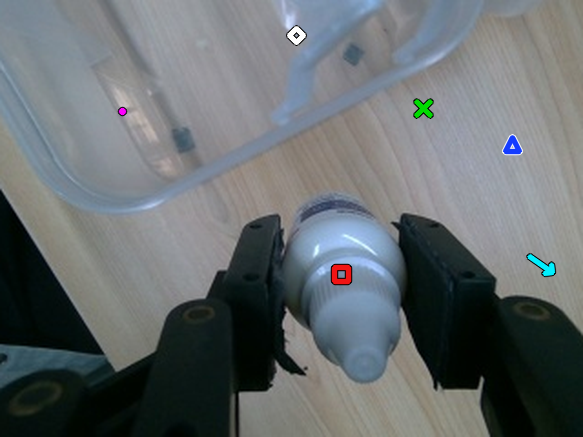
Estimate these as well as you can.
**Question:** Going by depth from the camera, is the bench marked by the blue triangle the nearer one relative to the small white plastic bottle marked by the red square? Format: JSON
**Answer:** {"value": false}

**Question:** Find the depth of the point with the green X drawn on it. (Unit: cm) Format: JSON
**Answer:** {"value_cm": 25.1}

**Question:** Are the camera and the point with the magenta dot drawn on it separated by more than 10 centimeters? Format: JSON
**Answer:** {"value": true}

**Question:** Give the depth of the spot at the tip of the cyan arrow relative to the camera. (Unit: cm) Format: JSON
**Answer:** {"value_cm": 26.7}

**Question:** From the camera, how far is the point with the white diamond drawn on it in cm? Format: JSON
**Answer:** {"value_cm": 24.4}

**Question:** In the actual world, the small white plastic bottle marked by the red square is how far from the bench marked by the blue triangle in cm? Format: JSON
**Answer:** {"value_cm": 23.2}

